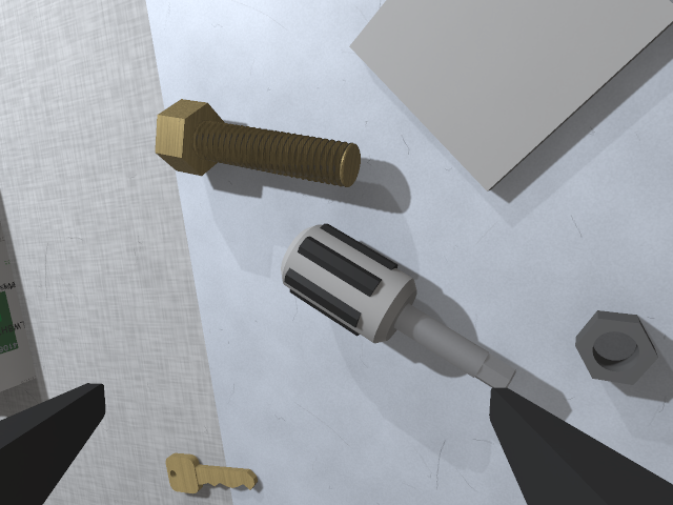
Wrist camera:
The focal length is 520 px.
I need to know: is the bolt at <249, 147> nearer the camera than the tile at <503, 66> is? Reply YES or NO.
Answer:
NO
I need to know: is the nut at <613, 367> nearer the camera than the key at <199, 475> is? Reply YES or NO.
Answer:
YES
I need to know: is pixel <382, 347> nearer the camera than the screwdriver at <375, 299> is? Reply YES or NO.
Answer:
NO
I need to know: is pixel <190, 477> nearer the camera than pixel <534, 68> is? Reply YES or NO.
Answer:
NO
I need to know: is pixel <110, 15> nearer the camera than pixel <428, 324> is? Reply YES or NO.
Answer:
NO
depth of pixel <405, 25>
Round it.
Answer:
7 inches
